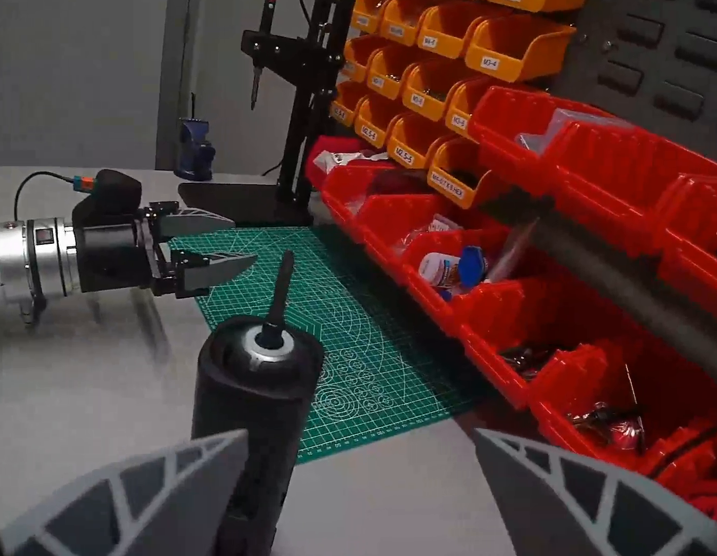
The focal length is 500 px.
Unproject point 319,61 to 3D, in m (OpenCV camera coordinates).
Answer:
(-0.059, -0.324, 0.742)

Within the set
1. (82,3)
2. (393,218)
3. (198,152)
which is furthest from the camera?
(82,3)

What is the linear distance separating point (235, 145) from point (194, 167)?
99.4 centimetres

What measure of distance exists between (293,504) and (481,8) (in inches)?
24.99

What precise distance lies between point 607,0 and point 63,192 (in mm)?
786

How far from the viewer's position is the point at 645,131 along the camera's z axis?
1.551 ft

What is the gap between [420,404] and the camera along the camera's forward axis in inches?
21.04

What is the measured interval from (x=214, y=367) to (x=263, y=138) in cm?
149.5

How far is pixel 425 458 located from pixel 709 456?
0.243 meters

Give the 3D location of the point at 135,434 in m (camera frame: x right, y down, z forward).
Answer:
(-0.191, 0.133, 0.410)

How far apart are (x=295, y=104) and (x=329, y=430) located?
58.2cm

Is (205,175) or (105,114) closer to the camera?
(205,175)

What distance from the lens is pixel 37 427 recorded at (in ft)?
1.273

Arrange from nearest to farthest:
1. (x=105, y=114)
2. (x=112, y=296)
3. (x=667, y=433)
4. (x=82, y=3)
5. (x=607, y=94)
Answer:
1. (x=667, y=433)
2. (x=607, y=94)
3. (x=112, y=296)
4. (x=82, y=3)
5. (x=105, y=114)

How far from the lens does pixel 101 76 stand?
2.074 metres

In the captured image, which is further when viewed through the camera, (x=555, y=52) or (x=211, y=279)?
(x=555, y=52)

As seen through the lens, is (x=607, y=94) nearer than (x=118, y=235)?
No

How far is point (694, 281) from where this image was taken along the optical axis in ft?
1.039

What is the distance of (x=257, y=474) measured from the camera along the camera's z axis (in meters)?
0.247

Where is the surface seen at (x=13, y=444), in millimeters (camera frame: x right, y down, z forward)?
(-279, 132, 367)

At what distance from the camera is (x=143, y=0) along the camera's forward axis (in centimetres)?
198.6

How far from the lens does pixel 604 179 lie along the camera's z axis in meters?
0.428

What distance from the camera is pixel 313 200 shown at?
3.163 feet
